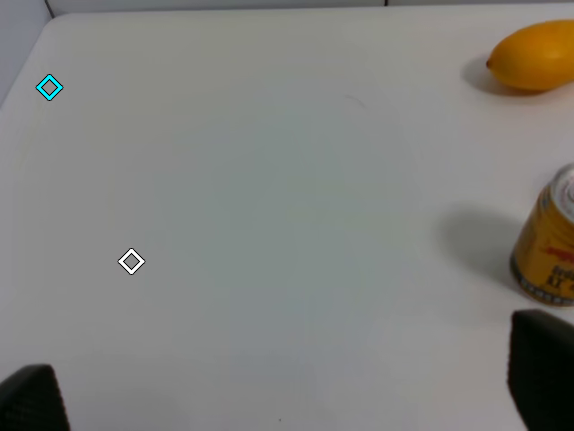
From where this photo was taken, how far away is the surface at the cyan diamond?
roughly 583 millimeters
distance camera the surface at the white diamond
roughly 407 millimeters
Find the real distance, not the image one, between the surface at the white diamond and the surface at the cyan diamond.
roughly 316 millimeters
